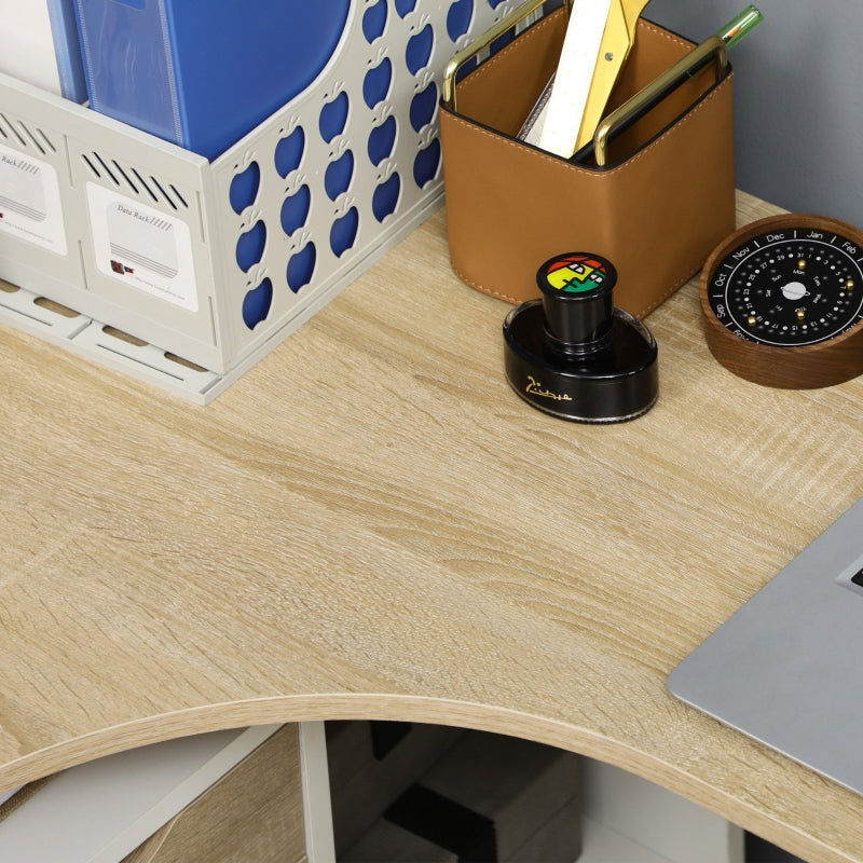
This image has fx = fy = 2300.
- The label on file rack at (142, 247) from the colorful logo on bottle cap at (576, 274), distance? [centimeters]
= 19.9
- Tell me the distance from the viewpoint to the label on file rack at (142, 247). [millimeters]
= 1053
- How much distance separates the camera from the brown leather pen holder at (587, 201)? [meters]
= 1.038
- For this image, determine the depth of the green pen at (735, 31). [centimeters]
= 107.7
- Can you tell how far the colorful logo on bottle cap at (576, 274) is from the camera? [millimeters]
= 1028
